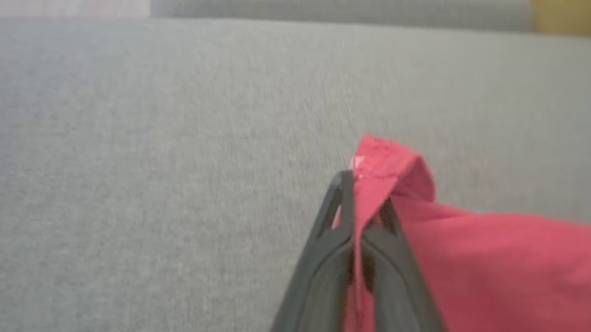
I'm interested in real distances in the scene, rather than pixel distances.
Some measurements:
Give an estimate of the distance between the spot at pixel 80,105 and the spot at pixel 145,211. -> 9.3 centimetres
Which is at a greater distance from the camera, the spot at pixel 165,236 or the spot at pixel 333,152? -> The spot at pixel 333,152
Work out how far the spot at pixel 178,119 is from the camera's viewpoint. -> 22.6 centimetres
How much depth separates the spot at pixel 145,211 from the spot at pixel 80,105? -> 4.6 centimetres
In this picture, how far from the camera is the spot at pixel 97,240? -> 17.7 centimetres
Estimate how far from the lens the spot at pixel 24,229 is. -> 17.9 centimetres
So how far is the spot at pixel 24,229 from the spot at pixel 165,236? -> 6.2 centimetres
